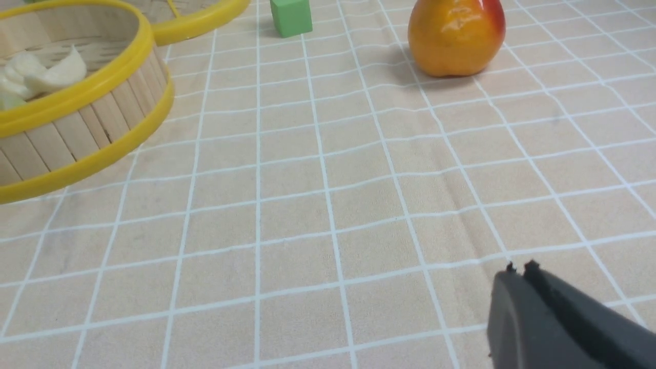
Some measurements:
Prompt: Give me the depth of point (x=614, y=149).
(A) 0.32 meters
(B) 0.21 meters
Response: (A) 0.32 meters

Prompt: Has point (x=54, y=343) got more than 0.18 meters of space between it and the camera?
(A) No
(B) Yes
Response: (B) Yes

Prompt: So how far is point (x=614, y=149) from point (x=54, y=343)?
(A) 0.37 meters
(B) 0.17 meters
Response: (A) 0.37 meters

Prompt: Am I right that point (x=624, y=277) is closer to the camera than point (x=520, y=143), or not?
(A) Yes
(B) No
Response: (A) Yes

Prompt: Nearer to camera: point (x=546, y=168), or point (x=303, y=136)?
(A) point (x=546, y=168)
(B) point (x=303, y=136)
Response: (A) point (x=546, y=168)

